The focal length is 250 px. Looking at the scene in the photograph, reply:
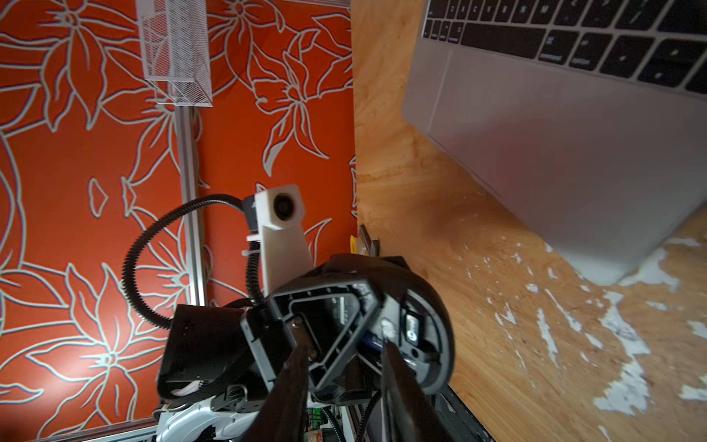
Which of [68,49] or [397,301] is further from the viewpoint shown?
[68,49]

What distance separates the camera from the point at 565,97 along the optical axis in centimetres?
15.7

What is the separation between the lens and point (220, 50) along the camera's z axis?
2.053ft

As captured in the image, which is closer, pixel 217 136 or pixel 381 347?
pixel 381 347

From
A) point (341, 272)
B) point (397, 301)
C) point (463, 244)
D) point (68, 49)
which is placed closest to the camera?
point (397, 301)

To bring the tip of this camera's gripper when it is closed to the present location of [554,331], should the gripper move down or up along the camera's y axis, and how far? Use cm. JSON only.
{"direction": "down", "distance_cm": 2.7}

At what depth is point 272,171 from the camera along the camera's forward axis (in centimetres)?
67.3

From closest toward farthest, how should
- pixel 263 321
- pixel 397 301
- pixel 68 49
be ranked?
pixel 397 301, pixel 263 321, pixel 68 49

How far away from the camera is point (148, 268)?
614 millimetres

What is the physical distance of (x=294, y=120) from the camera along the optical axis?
677mm

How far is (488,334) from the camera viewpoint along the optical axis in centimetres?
23.9

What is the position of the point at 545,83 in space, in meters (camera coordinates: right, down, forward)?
(0.136, -0.084, 0.168)

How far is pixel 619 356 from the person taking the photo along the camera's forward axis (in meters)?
0.143

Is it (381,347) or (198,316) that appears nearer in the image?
(381,347)

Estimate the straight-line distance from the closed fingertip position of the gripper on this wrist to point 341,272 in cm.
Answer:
6.1

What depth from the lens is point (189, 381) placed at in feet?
0.664

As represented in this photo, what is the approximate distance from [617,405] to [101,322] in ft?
2.909

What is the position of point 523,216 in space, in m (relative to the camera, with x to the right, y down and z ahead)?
(0.135, 0.001, 0.189)

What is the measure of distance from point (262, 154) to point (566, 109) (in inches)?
24.87

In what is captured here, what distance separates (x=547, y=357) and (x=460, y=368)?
12.0 centimetres

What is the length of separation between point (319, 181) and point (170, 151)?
373 mm

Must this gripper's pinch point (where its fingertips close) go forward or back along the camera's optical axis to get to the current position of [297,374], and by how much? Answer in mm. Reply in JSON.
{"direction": "back", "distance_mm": 18}

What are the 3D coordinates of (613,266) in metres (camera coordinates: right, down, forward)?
(0.148, 0.026, 0.136)

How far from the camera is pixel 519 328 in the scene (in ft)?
0.677

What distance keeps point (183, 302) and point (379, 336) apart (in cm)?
67.8

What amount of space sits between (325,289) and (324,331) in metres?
0.033

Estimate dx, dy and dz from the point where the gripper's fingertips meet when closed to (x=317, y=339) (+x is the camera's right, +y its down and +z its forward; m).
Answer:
(-0.019, 0.024, 0.066)
